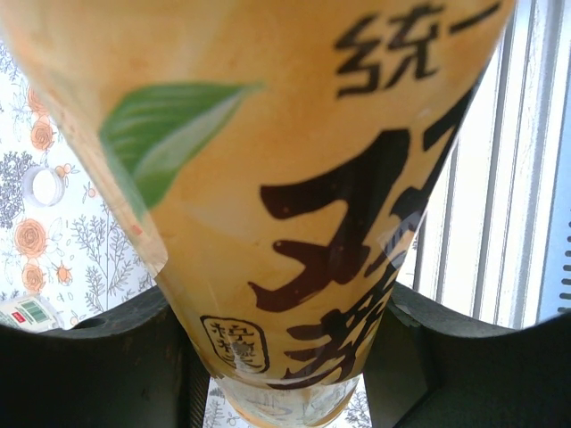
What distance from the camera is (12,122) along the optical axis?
35.9 cm

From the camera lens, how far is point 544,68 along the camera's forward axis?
261mm

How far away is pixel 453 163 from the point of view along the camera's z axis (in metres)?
0.277

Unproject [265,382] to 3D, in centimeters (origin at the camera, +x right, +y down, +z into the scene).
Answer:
(-0.4, 4.3, 8.9)

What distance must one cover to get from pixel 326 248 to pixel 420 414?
46 millimetres

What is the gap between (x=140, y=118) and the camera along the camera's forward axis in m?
0.043

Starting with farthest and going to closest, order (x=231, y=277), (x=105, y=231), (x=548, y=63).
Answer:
(x=105, y=231) > (x=548, y=63) > (x=231, y=277)

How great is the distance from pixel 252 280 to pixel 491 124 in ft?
0.922

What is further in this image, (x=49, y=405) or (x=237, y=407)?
(x=237, y=407)

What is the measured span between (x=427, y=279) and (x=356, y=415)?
0.134m

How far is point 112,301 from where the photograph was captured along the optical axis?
0.344m

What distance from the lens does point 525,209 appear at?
268 mm

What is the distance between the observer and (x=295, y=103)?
0.042m

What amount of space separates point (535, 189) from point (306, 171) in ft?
0.954

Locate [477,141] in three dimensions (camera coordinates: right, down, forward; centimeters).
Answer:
(15.4, -5.8, 27.3)

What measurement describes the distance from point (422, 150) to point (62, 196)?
38.5 centimetres

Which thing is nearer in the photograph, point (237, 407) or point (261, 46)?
point (261, 46)

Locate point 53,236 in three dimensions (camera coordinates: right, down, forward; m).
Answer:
(-0.233, 0.022, 0.354)

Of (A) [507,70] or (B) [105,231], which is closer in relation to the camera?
(A) [507,70]

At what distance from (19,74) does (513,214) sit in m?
0.480

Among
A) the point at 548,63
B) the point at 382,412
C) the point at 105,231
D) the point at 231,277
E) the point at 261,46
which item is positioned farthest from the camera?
the point at 105,231

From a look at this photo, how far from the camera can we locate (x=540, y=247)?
267 millimetres

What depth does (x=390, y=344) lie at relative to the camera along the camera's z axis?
85mm
